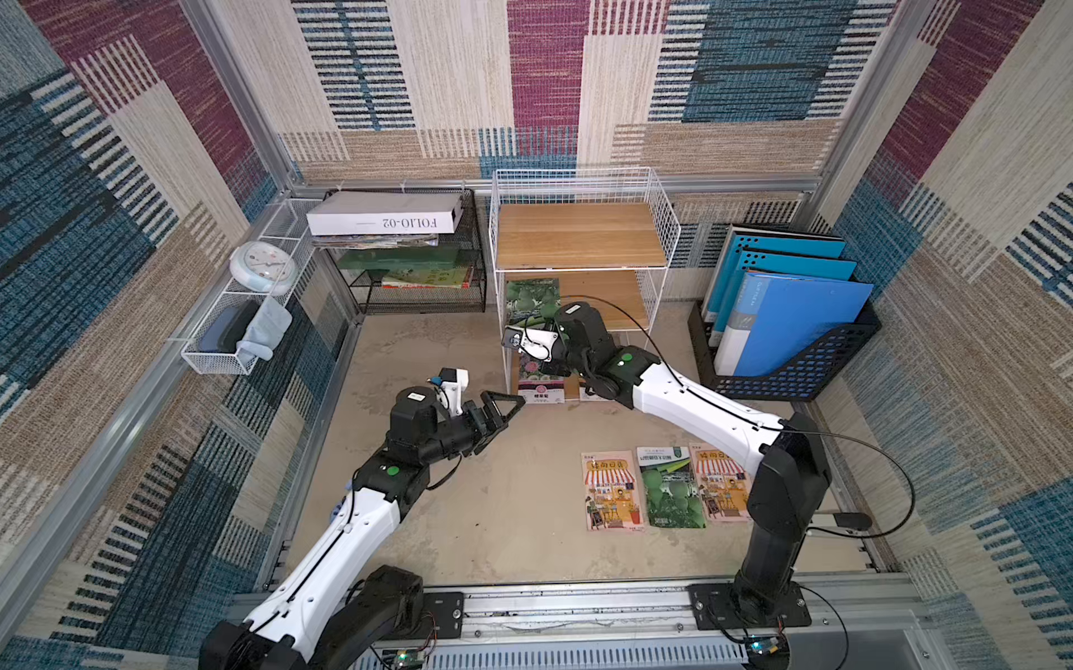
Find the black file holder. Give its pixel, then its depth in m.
(796, 379), 0.958 m
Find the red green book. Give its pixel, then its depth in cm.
(430, 277), 102.3 cm
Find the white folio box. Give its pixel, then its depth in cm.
(442, 210), 80.3 cm
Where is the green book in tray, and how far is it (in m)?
(402, 258), 0.971 m
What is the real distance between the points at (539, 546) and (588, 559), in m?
0.098
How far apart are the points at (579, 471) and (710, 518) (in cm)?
27.7
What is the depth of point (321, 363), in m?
1.099
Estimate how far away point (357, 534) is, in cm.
49.7
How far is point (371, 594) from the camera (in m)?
0.616
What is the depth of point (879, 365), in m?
0.842
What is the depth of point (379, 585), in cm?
64.3
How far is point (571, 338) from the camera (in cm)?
62.9
